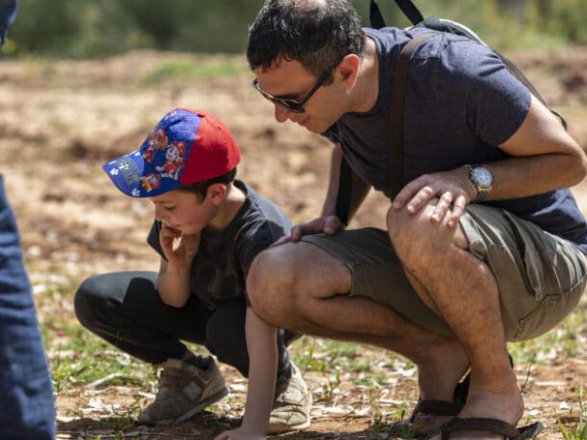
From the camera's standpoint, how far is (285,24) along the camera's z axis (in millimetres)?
6409

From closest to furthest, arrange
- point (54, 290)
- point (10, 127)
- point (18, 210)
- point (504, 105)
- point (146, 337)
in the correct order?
point (504, 105) → point (146, 337) → point (54, 290) → point (18, 210) → point (10, 127)

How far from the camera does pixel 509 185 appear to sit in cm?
652

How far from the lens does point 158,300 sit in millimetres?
7538

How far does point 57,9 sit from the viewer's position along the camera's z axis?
32.9 meters

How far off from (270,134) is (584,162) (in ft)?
42.4

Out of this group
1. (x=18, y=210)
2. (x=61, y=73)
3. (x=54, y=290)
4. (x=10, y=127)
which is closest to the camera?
(x=54, y=290)

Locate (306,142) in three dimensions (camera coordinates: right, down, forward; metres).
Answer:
(0.11, -0.69, 19.28)

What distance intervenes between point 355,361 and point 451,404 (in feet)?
7.29

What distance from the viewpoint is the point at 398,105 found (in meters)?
6.64

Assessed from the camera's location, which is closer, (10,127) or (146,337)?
(146,337)

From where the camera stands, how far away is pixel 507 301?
666 centimetres

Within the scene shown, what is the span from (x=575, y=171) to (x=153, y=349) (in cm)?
183

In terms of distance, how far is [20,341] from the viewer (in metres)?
4.80

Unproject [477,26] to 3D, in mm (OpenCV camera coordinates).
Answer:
(2637, -2775, 31082)

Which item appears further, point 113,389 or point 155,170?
point 113,389

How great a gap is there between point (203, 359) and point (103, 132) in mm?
11574

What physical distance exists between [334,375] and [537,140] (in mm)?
2578

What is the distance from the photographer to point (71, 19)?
3223 centimetres

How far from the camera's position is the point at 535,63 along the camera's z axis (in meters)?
25.2

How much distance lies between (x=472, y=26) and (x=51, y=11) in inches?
257

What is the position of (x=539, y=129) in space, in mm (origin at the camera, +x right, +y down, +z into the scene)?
(734, -272, 6471)

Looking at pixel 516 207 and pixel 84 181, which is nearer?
pixel 516 207
